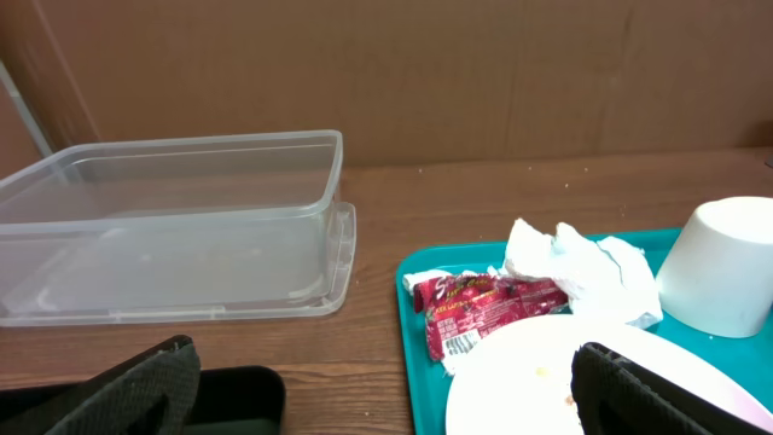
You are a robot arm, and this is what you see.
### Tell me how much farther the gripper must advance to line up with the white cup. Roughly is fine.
165 mm

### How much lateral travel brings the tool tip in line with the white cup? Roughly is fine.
right by 237 mm

